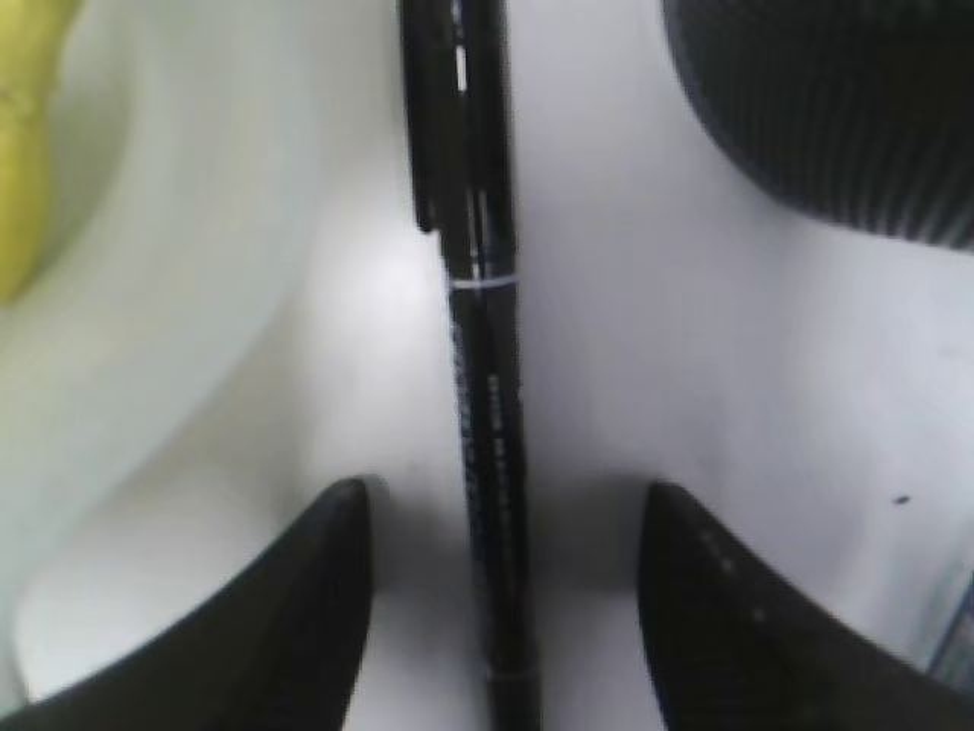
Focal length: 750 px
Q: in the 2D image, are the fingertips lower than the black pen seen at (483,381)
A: yes
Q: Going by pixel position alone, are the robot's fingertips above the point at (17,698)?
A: yes
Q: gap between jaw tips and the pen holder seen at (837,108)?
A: roughly 8.0 centimeters
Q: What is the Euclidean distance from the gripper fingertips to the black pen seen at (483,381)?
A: roughly 3.0 centimeters
